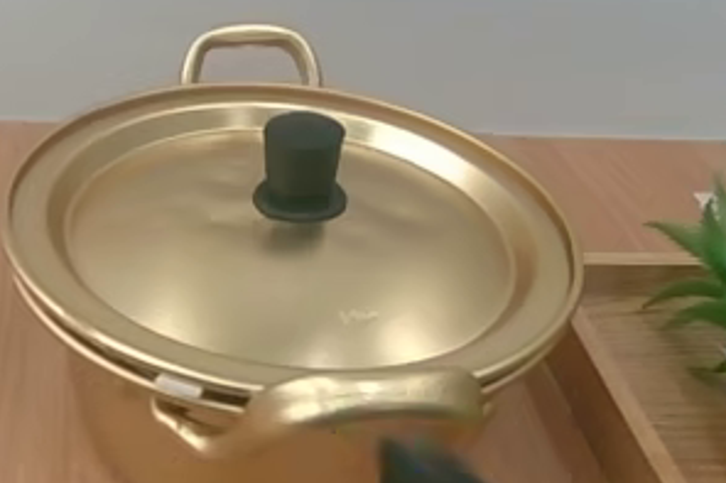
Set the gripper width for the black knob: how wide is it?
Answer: That'd be about 2.0 centimetres.
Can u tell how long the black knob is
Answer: Estimated 3.2 centimetres.
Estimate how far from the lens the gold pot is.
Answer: 25.4 centimetres.
